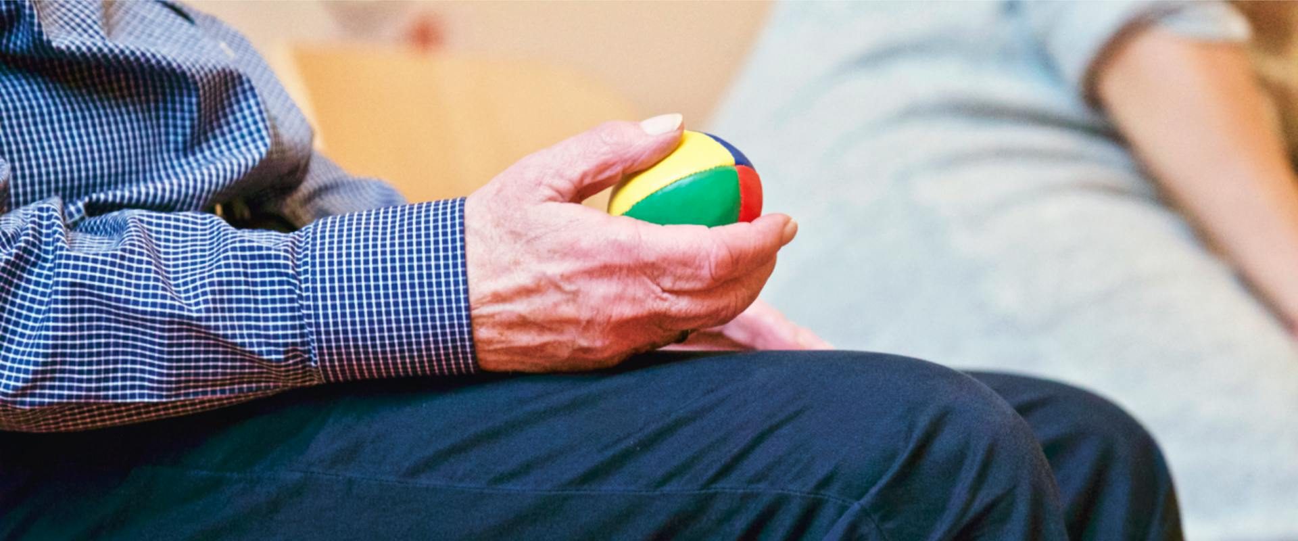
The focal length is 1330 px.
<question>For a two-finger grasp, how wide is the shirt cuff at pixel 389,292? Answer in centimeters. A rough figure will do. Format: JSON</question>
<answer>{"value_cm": 9}</answer>
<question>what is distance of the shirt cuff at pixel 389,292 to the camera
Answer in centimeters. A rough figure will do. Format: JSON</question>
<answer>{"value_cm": 74}</answer>
